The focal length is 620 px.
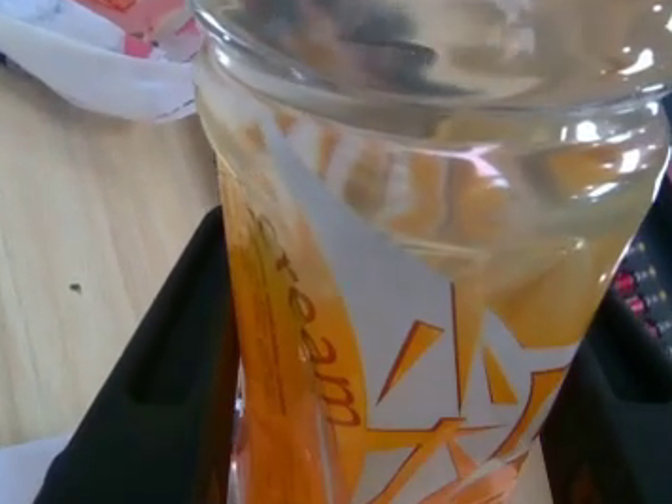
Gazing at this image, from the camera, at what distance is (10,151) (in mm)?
264

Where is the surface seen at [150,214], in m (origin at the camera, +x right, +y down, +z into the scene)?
(-0.108, -0.022, 0.359)

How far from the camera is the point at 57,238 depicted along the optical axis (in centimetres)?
27.1

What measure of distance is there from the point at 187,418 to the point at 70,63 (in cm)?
24.2

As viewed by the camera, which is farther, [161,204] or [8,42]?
[161,204]

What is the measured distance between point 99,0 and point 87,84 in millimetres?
44

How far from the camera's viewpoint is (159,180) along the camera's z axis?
38.6 cm

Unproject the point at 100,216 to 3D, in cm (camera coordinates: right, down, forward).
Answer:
(-11.8, -1.8, 31.0)

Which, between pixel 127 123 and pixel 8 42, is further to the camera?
pixel 127 123

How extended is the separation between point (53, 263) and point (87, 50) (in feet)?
0.307

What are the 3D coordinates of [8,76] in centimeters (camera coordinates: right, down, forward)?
(-15.1, -8.1, 28.3)

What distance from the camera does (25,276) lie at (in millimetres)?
243

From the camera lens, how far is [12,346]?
0.222m

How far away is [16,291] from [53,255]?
31 millimetres

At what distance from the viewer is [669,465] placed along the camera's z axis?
0.071 metres

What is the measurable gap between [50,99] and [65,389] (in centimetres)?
15.4

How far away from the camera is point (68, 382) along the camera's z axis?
24.2 centimetres

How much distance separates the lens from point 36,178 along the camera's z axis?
27.3 cm

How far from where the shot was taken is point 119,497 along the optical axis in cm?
6.6

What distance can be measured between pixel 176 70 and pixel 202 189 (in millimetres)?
145
